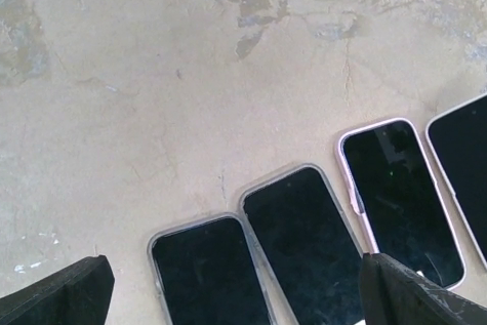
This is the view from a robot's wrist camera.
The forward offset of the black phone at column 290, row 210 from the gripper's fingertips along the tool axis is 0.140 m.
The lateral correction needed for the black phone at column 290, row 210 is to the right.
